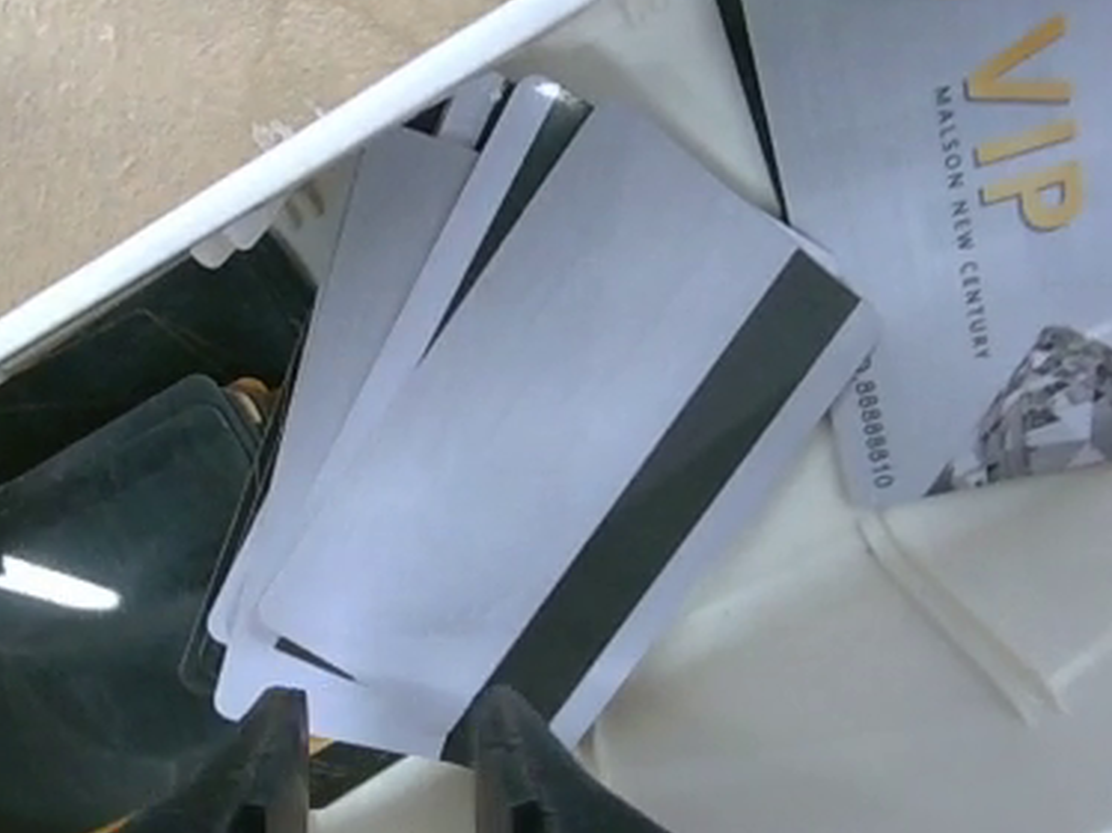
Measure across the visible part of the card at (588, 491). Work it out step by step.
True size ≈ 5.2 cm
Opposite edges: (417, 373), (701, 569)
Size in the image = sqrt((701 - 417)^2 + (569 - 373)^2) = 345 px
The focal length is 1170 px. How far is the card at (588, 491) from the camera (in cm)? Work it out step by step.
Depth = focal length * true size / size in the image = 1170 * 5.2 / 345 = 17.6 cm
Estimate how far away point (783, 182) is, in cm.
16.2
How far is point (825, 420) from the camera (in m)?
0.18
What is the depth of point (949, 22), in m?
0.15
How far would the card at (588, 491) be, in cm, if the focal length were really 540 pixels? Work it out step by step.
Depth = focal length * true size / size in the image = 540 * 5.2 / 345 = 8.1 cm
